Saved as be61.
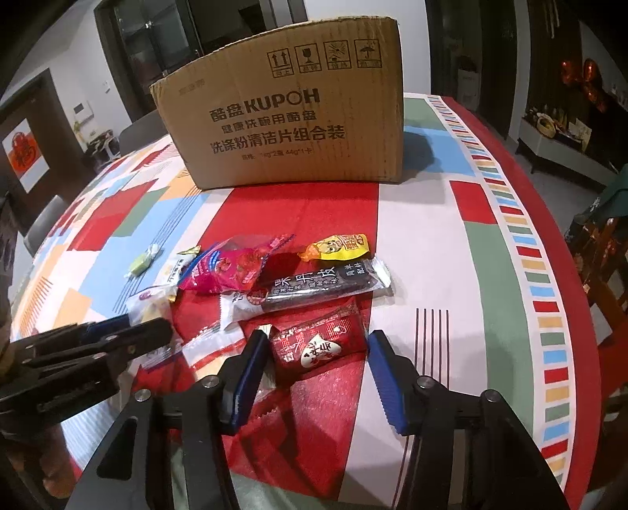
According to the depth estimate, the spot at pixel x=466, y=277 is 0.14 meters from the camera.
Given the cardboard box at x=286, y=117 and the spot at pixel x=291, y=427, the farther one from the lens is the cardboard box at x=286, y=117.
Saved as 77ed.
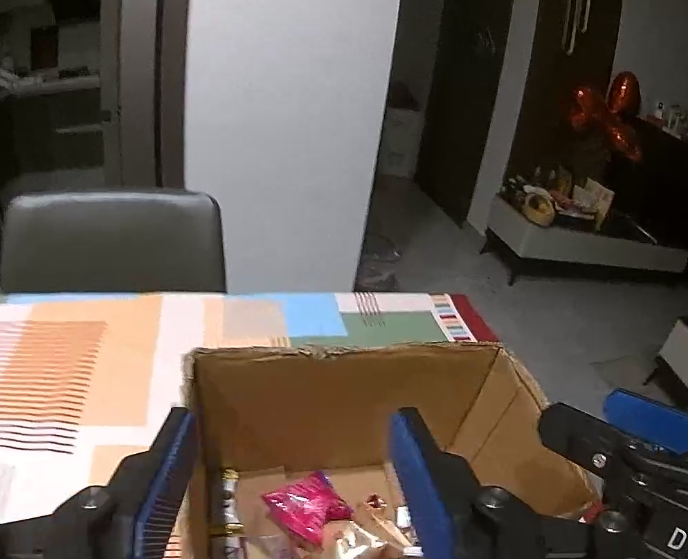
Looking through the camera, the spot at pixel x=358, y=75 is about 1.17 meters away.
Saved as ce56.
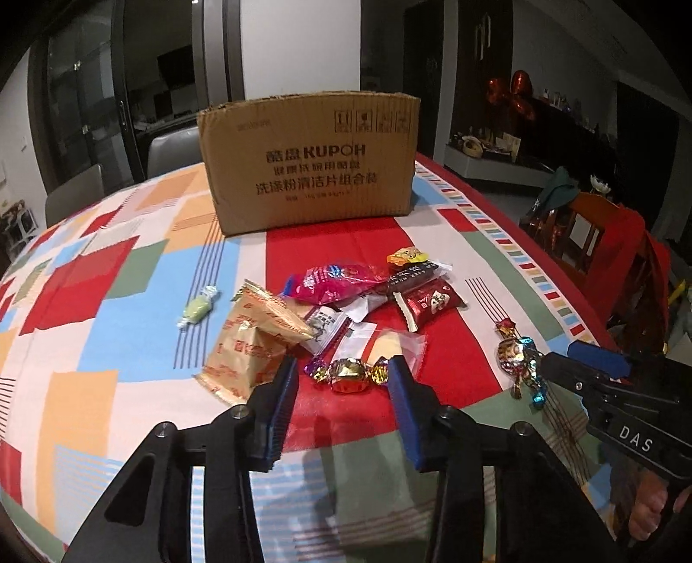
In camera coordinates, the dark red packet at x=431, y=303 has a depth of 0.20 meters.
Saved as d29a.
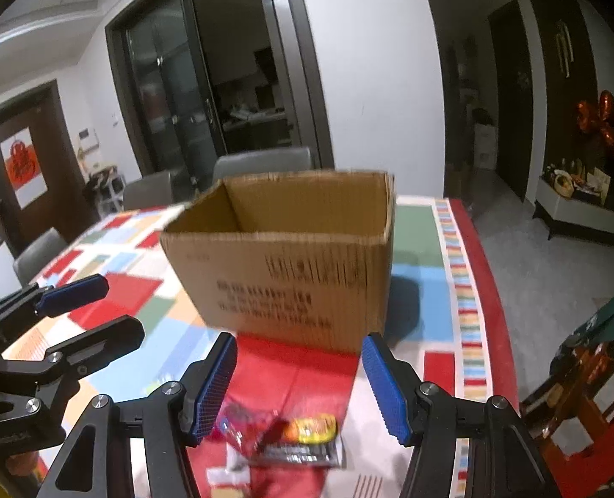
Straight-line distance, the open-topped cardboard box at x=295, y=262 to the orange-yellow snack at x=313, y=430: 0.15 meters.
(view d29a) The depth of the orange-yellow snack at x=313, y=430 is 0.19 meters.
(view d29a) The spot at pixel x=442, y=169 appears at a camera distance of 1.19 meters.
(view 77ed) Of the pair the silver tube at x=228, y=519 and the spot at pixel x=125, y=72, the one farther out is the spot at pixel x=125, y=72.
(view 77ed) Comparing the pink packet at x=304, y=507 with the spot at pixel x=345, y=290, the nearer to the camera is the pink packet at x=304, y=507.
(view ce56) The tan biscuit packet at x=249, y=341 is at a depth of 0.15 meters.
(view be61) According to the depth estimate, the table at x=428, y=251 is 0.16 meters from the camera.
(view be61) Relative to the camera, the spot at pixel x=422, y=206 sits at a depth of 0.18 meters.
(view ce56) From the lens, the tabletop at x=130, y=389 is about 0.15 meters away.
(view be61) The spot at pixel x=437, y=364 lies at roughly 0.11 meters from the camera.
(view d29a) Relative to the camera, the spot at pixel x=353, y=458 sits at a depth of 0.17 meters.
